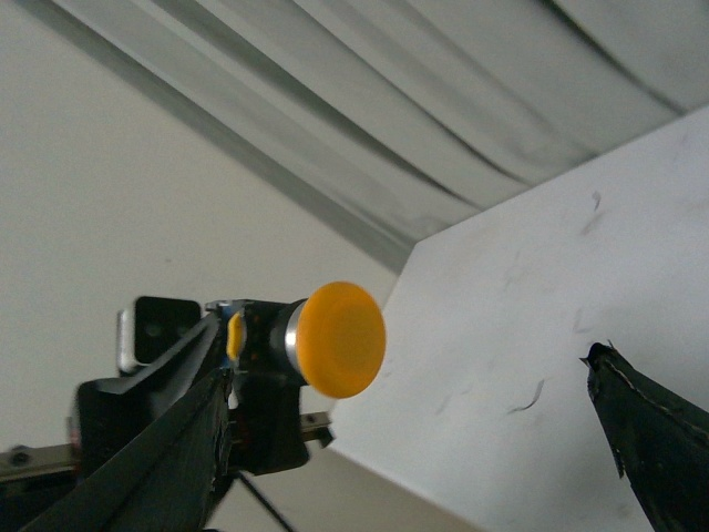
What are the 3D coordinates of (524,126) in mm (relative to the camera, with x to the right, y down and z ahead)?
(229, -195, 593)

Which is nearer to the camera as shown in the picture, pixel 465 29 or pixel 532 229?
pixel 465 29

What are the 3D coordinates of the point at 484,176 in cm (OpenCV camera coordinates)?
(20.9, -15.2, 70.9)

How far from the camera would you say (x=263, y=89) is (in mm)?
737

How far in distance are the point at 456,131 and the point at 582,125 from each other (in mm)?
168

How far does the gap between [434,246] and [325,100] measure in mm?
376

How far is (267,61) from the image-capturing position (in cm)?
67.4

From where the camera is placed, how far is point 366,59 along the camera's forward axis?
592 millimetres

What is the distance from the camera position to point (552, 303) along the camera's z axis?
51.4cm

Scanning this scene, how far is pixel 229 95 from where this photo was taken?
79.5cm

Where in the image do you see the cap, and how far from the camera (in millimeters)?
(345, 338), 141 millimeters

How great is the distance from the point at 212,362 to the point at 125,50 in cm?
86.2

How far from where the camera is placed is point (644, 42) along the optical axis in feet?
1.397

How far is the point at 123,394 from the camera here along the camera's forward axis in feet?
0.617

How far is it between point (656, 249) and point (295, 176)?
0.685 m

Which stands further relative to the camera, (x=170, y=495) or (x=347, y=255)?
(x=347, y=255)

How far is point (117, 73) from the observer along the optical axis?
2.745ft

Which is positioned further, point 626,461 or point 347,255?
point 347,255
